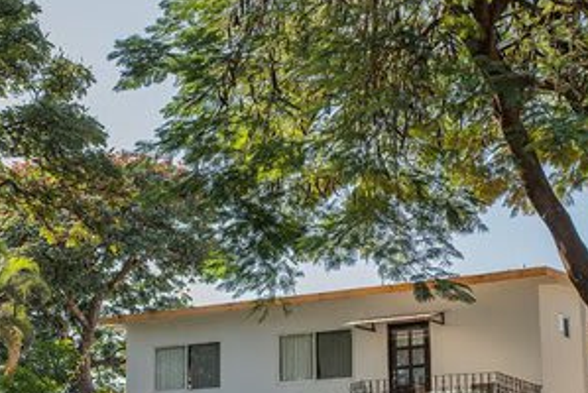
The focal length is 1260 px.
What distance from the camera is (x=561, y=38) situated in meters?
15.1

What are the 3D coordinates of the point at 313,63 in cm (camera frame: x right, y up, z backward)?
(21, 145, -1393)

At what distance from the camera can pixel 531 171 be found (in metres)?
16.2

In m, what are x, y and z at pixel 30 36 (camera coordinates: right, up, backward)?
(-4.25, 2.58, -20.33)

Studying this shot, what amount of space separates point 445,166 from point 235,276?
362 centimetres

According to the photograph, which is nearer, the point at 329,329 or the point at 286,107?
the point at 286,107

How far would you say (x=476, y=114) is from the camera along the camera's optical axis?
17.5 meters

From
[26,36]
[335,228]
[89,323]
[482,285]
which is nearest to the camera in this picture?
[335,228]

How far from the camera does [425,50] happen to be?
48.1 feet

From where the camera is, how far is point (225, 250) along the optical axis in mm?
17498

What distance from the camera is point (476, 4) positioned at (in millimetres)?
15623

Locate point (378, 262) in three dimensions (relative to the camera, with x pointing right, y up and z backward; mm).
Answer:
(1162, -910, -17303)

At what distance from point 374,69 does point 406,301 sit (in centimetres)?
1211

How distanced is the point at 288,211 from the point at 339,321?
8.73 meters

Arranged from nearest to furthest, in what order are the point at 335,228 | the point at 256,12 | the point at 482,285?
the point at 256,12, the point at 335,228, the point at 482,285

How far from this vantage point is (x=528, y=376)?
24.2m

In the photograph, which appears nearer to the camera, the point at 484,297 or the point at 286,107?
the point at 286,107

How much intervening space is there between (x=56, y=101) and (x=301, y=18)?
7.79 m

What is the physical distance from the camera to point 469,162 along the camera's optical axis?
1896 cm

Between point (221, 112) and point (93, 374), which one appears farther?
point (93, 374)

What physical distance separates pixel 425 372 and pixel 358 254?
8597 millimetres

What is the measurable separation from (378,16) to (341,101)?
159cm

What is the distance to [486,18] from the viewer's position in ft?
51.4
